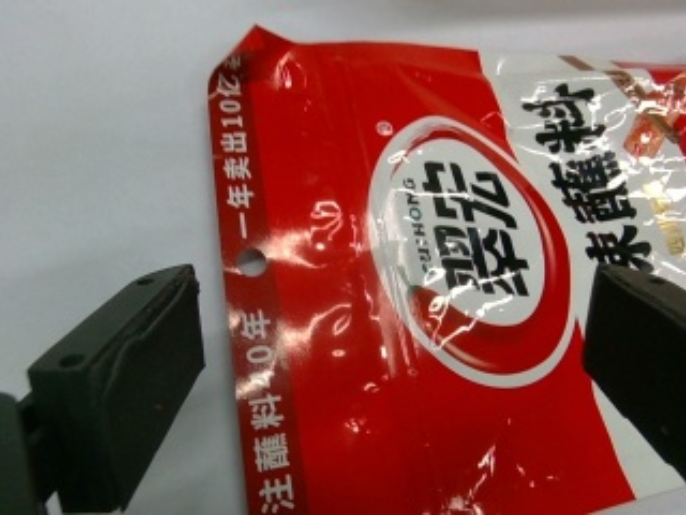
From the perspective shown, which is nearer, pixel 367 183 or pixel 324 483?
pixel 324 483

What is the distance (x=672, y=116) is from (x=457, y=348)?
133 millimetres

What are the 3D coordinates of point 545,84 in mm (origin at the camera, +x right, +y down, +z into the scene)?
(81, -69, 183)

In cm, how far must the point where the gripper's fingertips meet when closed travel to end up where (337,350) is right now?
2.5

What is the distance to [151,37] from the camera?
0.509ft

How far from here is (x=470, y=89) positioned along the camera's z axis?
0.174 m

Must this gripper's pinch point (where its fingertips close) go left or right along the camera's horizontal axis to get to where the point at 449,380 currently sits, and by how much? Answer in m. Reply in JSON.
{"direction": "right", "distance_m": 0.019}

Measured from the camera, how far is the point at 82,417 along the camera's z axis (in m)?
0.061

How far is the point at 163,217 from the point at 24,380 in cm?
5.4

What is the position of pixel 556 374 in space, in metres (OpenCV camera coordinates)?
(0.064, 0.035, 0.138)

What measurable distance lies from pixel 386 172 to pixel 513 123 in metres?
0.059

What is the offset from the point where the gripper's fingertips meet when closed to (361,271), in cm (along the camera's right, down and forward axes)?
(-0.5, -0.3, 2.3)

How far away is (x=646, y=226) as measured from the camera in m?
0.165

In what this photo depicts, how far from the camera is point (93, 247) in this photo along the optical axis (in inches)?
5.07

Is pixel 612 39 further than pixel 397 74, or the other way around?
pixel 612 39

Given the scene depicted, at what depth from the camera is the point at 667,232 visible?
0.165 meters

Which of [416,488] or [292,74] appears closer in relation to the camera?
[416,488]

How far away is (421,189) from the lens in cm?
15.0

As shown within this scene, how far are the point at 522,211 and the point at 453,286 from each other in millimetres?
40

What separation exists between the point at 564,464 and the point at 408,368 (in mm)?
52

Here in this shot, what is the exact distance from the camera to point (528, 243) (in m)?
0.153

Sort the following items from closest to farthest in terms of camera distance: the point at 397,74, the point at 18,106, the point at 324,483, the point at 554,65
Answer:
1. the point at 324,483
2. the point at 18,106
3. the point at 397,74
4. the point at 554,65

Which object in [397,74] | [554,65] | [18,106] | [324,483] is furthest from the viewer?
[554,65]

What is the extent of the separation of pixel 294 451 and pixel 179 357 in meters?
0.047

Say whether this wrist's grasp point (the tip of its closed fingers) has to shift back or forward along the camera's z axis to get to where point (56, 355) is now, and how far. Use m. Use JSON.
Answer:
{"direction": "back", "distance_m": 0.050}

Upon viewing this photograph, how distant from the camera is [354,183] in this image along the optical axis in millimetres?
147

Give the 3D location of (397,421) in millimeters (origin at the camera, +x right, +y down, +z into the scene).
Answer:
(15, 43, 123)
